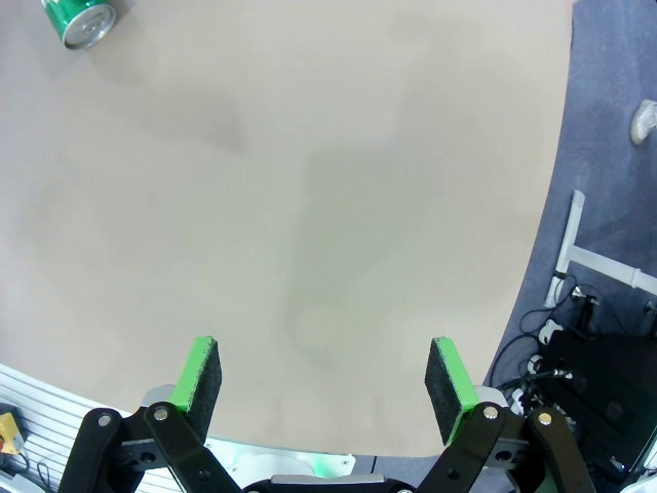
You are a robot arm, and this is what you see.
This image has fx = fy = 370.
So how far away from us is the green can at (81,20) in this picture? It's roughly 7.9 inches from the lens.
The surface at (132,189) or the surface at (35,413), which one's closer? It looks like the surface at (132,189) is nearer.
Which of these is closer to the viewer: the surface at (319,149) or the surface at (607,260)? The surface at (319,149) sits closer.
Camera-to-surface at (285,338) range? The surface at (285,338) sits about 13.0 inches away.
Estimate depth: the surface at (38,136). I'd say 10.1 inches.
